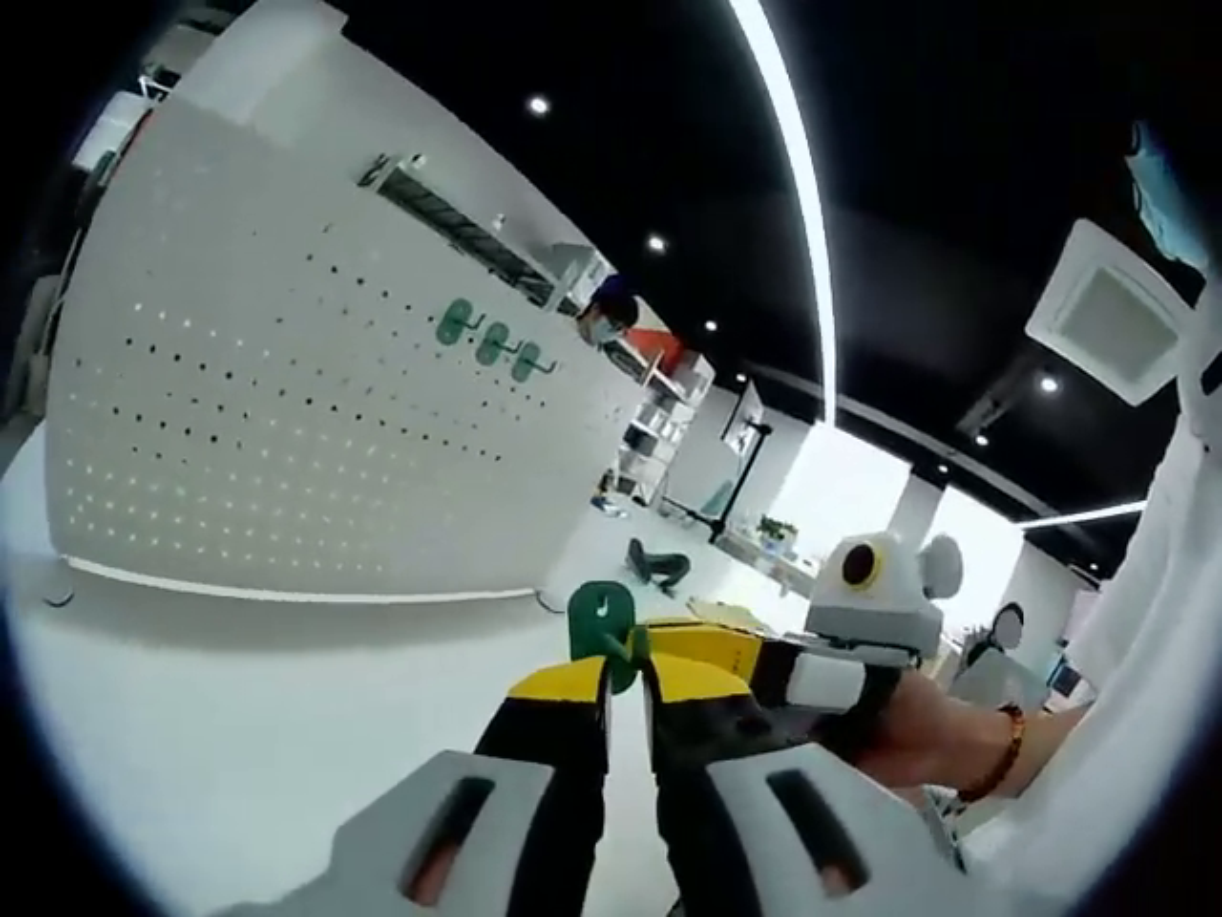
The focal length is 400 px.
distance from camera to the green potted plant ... 3.842 m
